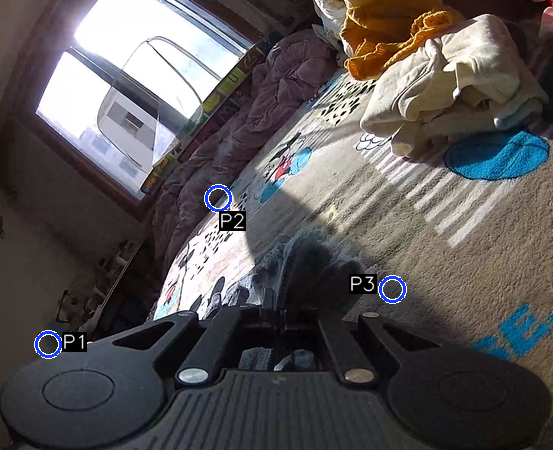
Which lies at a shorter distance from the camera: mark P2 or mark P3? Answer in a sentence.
Out of mark P2 and mark P3, closest to the camera is mark P3.
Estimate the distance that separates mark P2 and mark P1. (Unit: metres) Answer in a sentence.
The distance separating mark P2 and mark P1 is roughly 1.54 m.
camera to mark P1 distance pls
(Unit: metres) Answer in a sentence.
In camera coordinates, mark P1 has a depth of 1.30 m.
